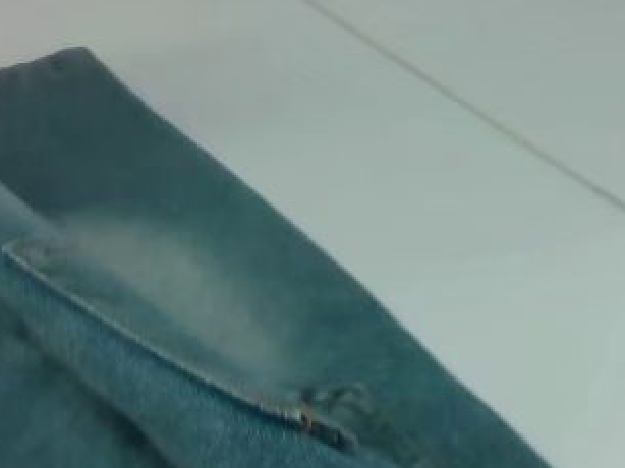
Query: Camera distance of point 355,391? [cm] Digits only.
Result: 41.5
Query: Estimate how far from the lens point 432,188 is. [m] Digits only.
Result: 0.540
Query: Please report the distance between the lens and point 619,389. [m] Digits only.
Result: 0.435
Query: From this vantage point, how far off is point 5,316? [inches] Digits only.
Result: 16.5
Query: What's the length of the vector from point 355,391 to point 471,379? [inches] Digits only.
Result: 1.9
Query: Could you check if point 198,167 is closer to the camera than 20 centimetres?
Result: no
